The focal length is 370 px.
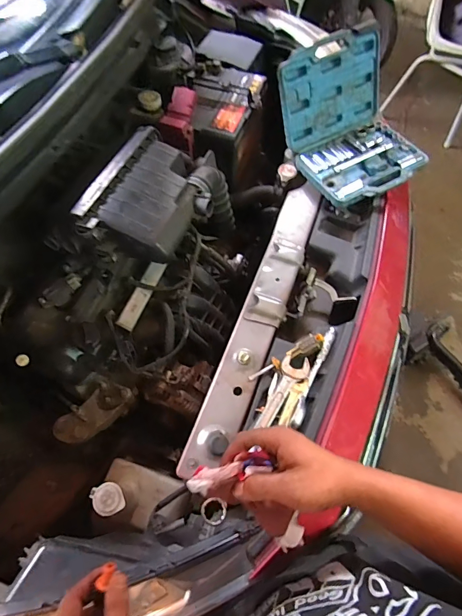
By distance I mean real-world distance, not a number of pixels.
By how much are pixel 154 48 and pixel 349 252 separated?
0.761 m

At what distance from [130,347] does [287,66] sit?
2.055 ft

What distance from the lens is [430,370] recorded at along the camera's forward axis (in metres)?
1.362

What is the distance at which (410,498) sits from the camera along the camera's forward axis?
1.119 ft

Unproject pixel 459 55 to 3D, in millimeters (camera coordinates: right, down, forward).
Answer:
(1068, -1184, 1725)

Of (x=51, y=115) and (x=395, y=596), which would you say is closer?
(x=395, y=596)

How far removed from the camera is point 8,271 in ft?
2.698

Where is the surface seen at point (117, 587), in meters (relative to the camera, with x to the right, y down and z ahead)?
(-0.110, 0.271, 0.358)

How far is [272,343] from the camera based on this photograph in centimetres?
64.9

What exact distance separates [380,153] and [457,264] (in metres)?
1.045

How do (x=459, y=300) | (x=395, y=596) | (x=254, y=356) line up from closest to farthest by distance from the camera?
(x=395, y=596) → (x=254, y=356) → (x=459, y=300)

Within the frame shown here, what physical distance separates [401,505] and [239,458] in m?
0.155

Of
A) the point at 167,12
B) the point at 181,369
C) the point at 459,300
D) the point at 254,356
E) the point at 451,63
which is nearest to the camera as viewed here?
the point at 254,356

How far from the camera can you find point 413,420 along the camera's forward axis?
134.1 cm

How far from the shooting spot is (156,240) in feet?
2.145

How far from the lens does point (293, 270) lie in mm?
714

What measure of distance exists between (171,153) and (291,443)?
60.4cm

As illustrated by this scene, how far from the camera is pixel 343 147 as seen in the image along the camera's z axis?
2.717 feet

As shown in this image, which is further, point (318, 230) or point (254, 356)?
point (318, 230)

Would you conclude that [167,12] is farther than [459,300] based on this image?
No

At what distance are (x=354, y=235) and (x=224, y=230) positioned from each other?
29.5cm

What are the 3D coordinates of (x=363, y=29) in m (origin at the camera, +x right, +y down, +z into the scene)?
(0.267, -0.559, 0.740)

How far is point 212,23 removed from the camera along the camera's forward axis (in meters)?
1.022
